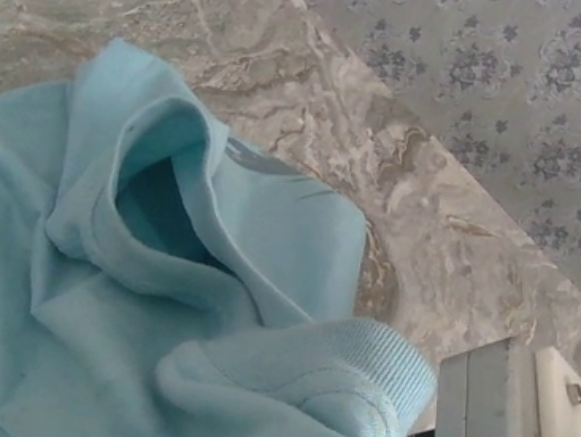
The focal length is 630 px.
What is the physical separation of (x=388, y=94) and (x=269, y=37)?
11.0 cm

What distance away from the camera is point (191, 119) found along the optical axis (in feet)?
0.869

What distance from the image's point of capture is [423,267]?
1.455ft

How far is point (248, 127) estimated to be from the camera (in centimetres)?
42.3

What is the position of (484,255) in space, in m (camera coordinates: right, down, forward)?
(0.156, 0.029, 0.485)

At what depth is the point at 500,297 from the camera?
471mm

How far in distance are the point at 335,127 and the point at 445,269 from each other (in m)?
0.133

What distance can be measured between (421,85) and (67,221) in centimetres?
41.0

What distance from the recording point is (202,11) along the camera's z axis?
0.454 m

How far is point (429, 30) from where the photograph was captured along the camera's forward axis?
0.553 meters

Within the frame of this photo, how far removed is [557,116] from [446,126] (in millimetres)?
106

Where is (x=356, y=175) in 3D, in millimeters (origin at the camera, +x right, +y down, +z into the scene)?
(48, -31, 453)

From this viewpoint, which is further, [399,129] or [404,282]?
[399,129]

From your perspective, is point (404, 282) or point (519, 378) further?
point (404, 282)

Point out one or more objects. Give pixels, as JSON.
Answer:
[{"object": "t-shirt", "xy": [129, 348]}]

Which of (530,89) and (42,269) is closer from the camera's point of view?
(42,269)

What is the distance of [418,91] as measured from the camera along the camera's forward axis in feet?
1.937

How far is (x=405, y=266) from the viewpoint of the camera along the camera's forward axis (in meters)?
0.436
